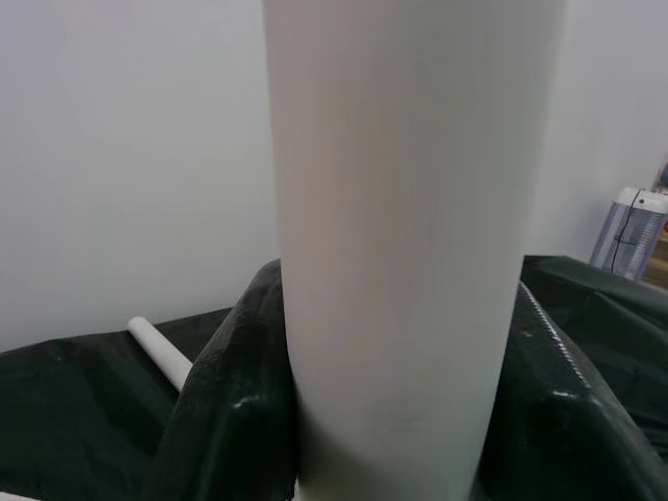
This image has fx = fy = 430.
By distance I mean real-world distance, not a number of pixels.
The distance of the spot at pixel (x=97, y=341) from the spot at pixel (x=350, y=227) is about 23.0 inches.
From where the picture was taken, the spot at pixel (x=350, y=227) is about 2.0 inches away.
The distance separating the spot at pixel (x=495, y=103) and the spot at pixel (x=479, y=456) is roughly 2.0 inches.
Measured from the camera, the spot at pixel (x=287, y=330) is 2.4 inches away.
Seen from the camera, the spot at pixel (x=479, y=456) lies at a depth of 2.5 inches.
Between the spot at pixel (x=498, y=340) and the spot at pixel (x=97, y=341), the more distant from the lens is the spot at pixel (x=97, y=341).
